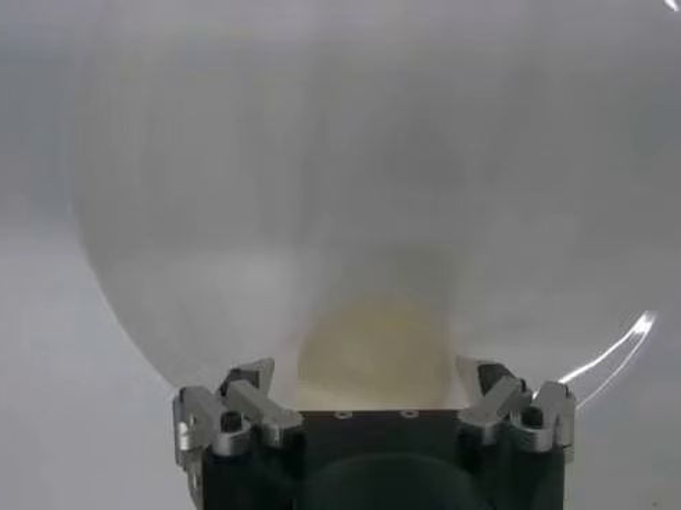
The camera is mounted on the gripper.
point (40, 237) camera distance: 25 cm.
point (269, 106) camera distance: 23 cm.
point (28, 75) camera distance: 24 cm.
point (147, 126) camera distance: 23 cm.
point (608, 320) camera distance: 24 cm.
